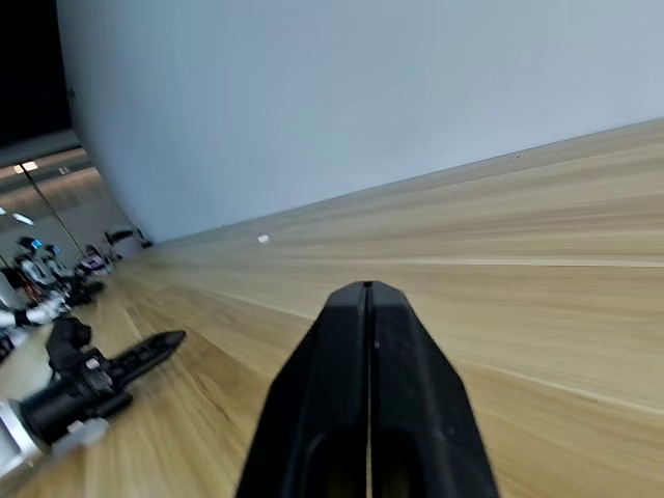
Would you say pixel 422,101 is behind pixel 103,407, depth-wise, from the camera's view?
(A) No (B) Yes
B
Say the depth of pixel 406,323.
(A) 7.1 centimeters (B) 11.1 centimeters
A
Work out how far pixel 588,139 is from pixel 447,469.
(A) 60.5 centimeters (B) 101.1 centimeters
A
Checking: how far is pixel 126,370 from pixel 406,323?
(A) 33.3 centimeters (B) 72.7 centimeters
A
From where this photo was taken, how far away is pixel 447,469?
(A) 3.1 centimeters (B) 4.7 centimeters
B
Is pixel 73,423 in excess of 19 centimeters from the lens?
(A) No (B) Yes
B
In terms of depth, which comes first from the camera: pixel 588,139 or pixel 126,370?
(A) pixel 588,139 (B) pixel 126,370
B
